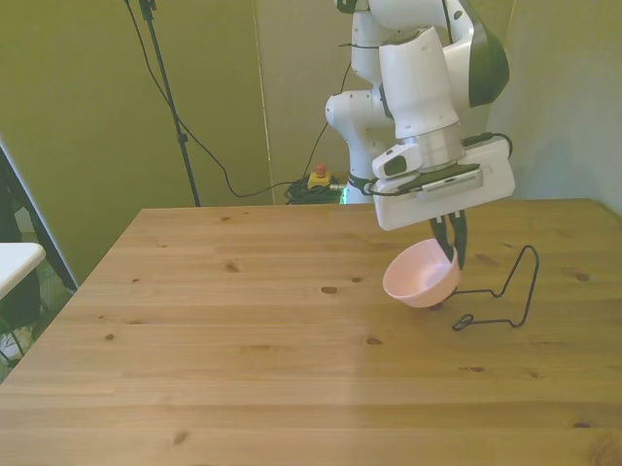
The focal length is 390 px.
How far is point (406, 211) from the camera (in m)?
0.557
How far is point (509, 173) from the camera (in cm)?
53.3
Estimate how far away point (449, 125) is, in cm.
50.0
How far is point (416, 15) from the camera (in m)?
0.659
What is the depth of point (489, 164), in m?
0.533
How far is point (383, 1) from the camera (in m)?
0.663
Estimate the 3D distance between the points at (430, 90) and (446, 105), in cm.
3.3
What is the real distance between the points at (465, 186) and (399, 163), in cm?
10.3
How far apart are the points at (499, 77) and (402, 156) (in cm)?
17.9
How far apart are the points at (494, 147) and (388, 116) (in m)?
0.154
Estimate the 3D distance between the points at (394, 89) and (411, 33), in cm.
6.7
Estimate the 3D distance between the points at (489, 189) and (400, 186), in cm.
12.3
